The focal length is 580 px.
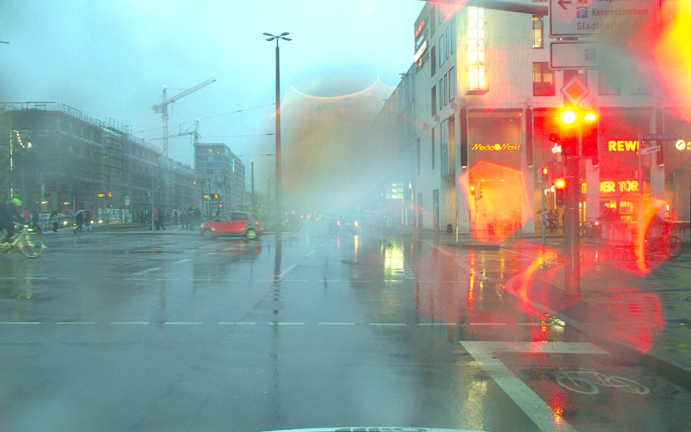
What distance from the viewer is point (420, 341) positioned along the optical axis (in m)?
55.4

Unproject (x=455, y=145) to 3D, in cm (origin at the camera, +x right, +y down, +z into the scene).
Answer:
(822, -504, 4580)

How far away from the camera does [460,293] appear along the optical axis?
1783 inches

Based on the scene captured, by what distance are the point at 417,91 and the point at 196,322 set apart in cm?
5612

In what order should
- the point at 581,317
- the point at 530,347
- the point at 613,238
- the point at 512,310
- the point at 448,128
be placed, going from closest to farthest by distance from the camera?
the point at 530,347 → the point at 581,317 → the point at 512,310 → the point at 613,238 → the point at 448,128

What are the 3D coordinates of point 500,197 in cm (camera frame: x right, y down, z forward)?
(1323, -125, 5145)

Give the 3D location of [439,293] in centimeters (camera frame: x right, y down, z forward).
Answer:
(847, 745, 5599)

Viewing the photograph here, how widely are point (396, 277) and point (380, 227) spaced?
488 centimetres

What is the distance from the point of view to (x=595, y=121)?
45042mm

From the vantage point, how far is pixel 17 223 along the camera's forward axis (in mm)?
17272

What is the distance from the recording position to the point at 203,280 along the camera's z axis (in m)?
12.9

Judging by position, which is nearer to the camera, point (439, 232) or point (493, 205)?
point (493, 205)

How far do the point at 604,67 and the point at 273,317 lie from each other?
7239 millimetres

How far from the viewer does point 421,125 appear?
59.5 meters

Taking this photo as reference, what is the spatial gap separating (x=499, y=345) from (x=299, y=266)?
9.68 m

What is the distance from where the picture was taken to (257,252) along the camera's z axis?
3291cm

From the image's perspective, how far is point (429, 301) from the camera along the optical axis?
56107 millimetres

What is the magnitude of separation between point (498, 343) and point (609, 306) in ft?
12.2

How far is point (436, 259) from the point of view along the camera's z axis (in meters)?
56.5

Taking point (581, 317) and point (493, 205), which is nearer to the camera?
point (581, 317)

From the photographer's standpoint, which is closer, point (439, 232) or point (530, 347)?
point (530, 347)

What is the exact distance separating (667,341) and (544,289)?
15.5 feet

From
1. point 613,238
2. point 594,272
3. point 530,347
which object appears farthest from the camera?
point 613,238
